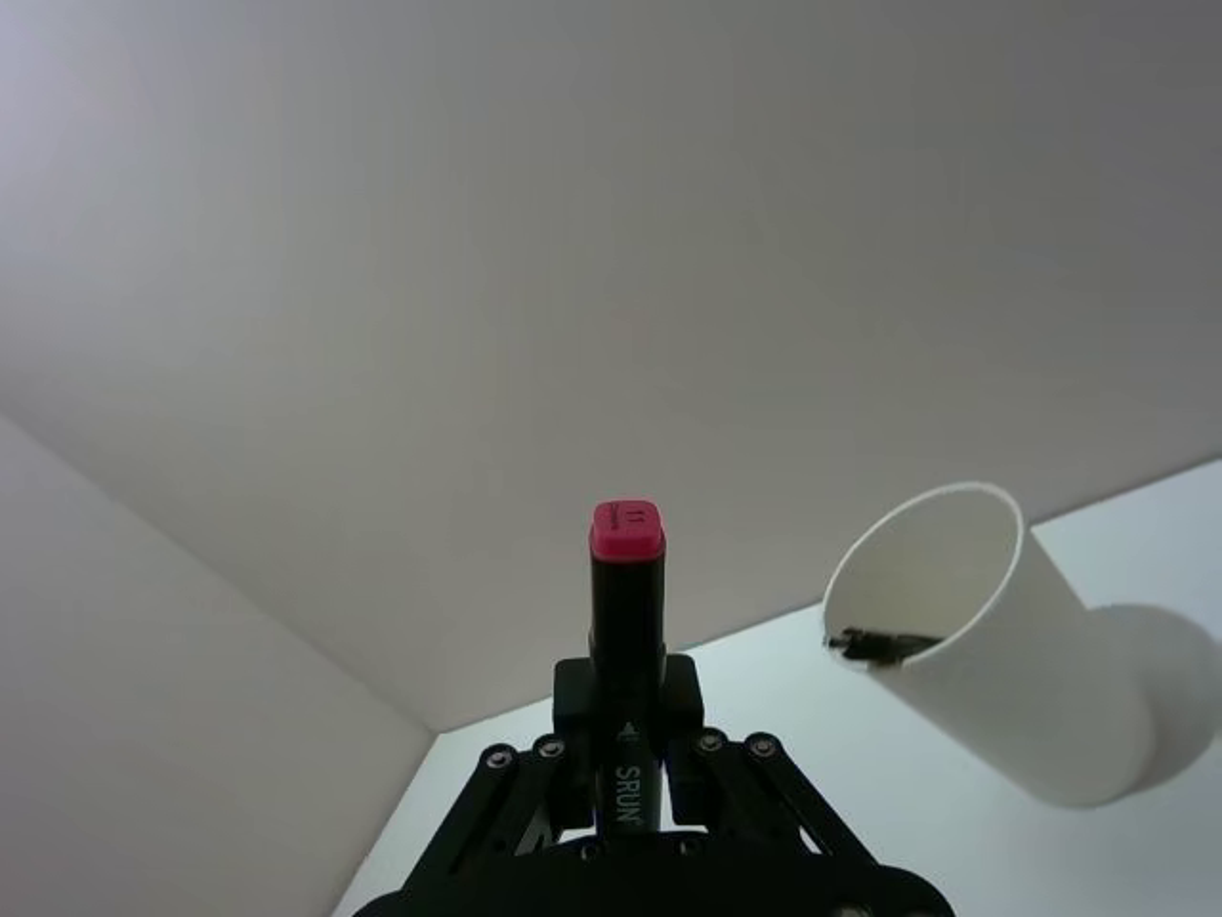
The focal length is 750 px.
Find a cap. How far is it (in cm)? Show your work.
Pixel: (629, 533)
Endpoints: (590, 531), (663, 531)
Apparent span = 663 - 590 = 73 px
Real span ≈ 1.4 cm
Depth = focal length * real span / apparent span = 750 * 1.4 / 73 = 14.4 cm
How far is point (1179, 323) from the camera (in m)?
0.320
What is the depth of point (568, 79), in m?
0.339
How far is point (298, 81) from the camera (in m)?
0.386
